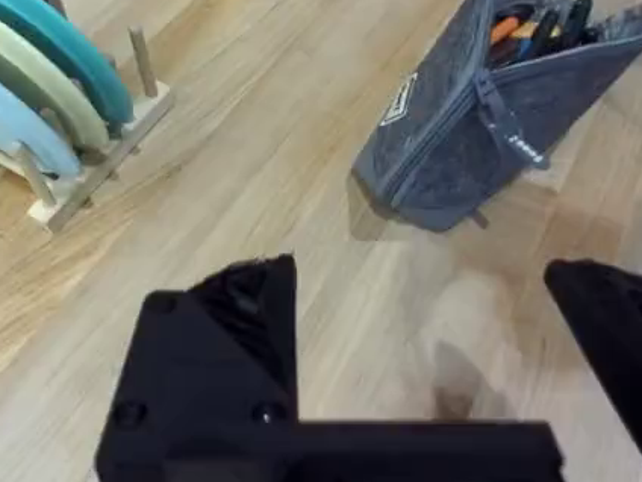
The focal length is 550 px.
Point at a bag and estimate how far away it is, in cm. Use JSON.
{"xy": [485, 132], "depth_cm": 32.0}
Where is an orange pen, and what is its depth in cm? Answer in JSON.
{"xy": [507, 29], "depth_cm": 40.9}
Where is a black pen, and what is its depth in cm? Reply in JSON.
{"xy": [545, 32], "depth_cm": 40.1}
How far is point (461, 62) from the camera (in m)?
0.307
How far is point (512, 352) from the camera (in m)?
0.323
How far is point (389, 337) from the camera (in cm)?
32.2
